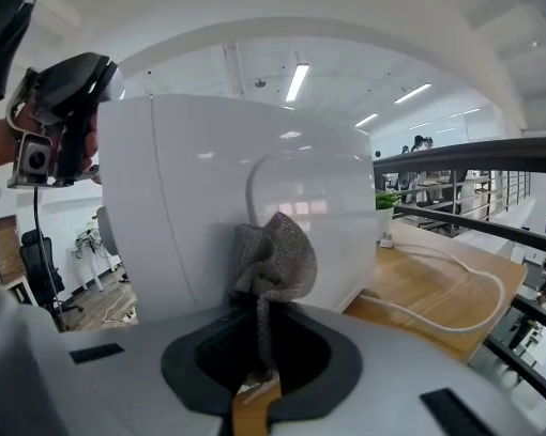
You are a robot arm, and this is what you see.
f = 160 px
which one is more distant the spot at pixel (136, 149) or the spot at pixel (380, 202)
The spot at pixel (380, 202) lies farther out.
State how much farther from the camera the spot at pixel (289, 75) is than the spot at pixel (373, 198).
Approximately 264.9 centimeters.
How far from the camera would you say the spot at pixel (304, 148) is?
The spot at pixel (304, 148) sits about 12.5 centimeters away.
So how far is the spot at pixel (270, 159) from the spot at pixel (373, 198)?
19.0 centimeters or so.
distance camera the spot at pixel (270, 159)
About 10.5 centimeters from the camera.
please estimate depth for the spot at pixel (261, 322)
Approximately 8.8 centimeters.
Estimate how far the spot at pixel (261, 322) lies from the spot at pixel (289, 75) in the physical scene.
Just about 425.9 centimeters.
